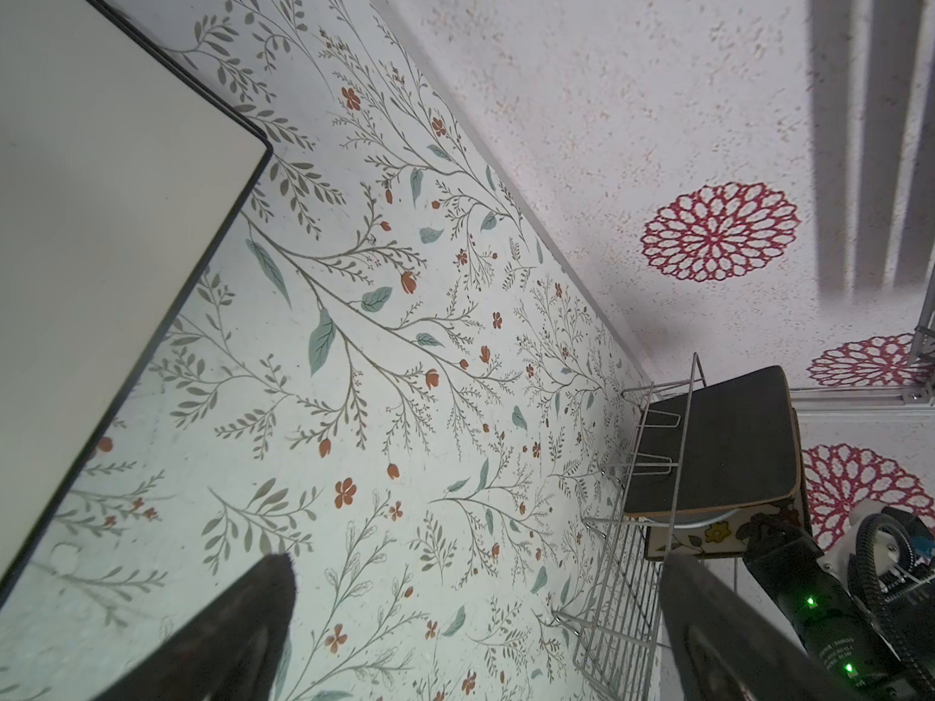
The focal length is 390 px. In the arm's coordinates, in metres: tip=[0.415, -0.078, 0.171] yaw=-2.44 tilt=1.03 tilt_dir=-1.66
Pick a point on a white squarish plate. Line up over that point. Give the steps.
White squarish plate: at (68, 245)
Where the gripper would land: (217, 501)
Error right in the picture ~ -0.068 m
Error up in the picture ~ 0.101 m
Picture right, in the arm's axes = (cos(yaw), sin(yaw)) = (cos(-2.44), sin(-2.44)) = (-0.764, -0.645)
Picture up, in the arm's axes = (-sin(yaw), cos(yaw)) = (0.645, -0.764)
Move = error right * picture right + error up * picture up = -0.068 * (-0.764, -0.645) + 0.101 * (0.645, -0.764) = (0.117, -0.033) m
New position = tip + move = (0.415, -0.078) + (0.117, -0.033) = (0.532, -0.111) m
Distance to move = sqrt(0.117**2 + (-0.033)**2) = 0.122 m
Already lined up (within 0.02 m)? 0.122 >= 0.02, so no
